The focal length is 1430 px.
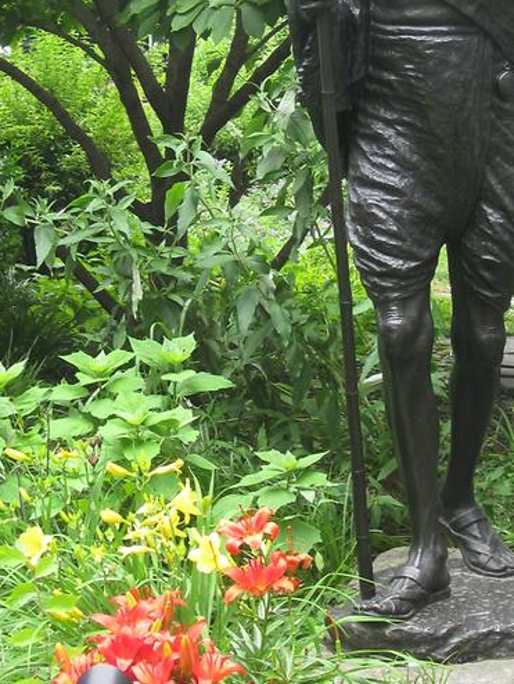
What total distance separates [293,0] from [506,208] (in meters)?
0.81

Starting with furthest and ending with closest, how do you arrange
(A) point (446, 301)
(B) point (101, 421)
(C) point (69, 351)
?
1. (A) point (446, 301)
2. (C) point (69, 351)
3. (B) point (101, 421)

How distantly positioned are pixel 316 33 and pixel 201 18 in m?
1.10

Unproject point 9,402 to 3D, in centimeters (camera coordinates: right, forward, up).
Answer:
(-74, 427, -18)

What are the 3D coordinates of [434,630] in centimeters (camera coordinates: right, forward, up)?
(45, 373, -74)

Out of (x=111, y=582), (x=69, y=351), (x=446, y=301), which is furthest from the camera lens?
(x=446, y=301)

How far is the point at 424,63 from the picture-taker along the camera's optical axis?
3651 mm

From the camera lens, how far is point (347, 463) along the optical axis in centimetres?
505

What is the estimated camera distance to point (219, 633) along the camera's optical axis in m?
3.33

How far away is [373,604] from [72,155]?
6247mm

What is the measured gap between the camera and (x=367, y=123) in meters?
3.80

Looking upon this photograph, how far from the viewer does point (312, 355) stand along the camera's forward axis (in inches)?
211

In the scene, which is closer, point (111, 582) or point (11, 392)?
point (111, 582)

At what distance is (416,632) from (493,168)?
122 cm

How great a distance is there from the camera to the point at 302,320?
5230mm

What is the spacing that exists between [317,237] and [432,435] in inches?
72.3

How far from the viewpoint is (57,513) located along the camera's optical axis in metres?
4.05

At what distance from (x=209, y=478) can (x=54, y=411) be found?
3.08 feet

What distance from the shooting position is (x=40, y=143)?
9566 mm

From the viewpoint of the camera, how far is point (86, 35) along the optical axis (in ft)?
24.0

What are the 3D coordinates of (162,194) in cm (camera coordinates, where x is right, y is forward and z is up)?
(-43, 654, 68)

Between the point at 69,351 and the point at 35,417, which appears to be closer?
the point at 35,417
